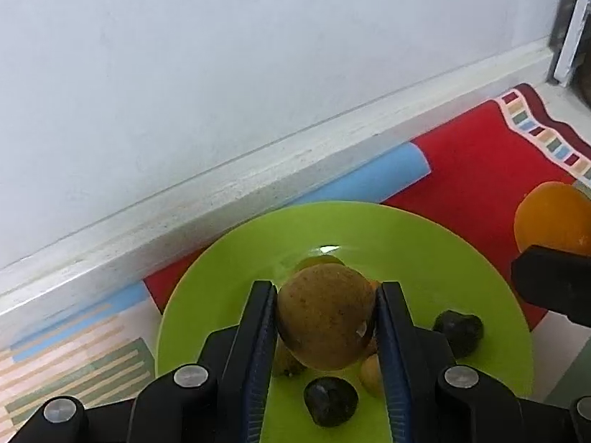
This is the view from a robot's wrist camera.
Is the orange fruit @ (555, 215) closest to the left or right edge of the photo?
Right
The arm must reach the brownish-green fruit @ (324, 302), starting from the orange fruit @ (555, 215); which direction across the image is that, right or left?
Left
